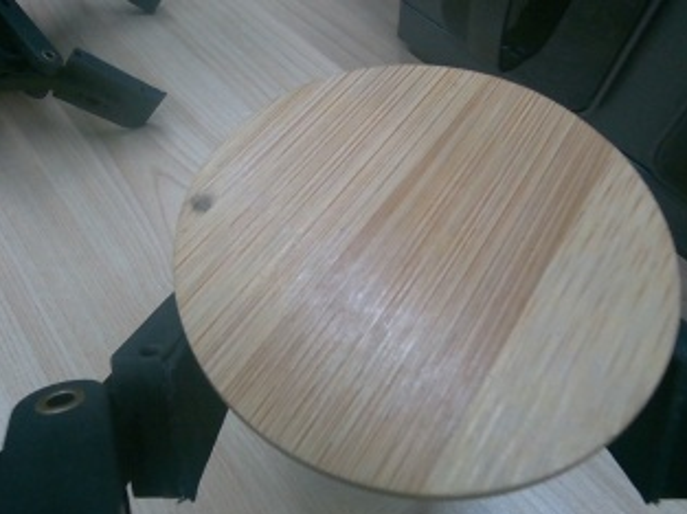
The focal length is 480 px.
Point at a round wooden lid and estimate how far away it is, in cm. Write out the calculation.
Position in the image: (426, 266)
Endpoints: (176, 281), (677, 281)
Apparent size = 677 − 176 = 501 px
Real size ≈ 5.4 cm
Depth = focal length × real size / apparent size = 480 × 5.4 / 501 = 5.2 cm
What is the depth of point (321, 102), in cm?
6.6
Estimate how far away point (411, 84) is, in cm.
6.8
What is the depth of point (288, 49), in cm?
24.9
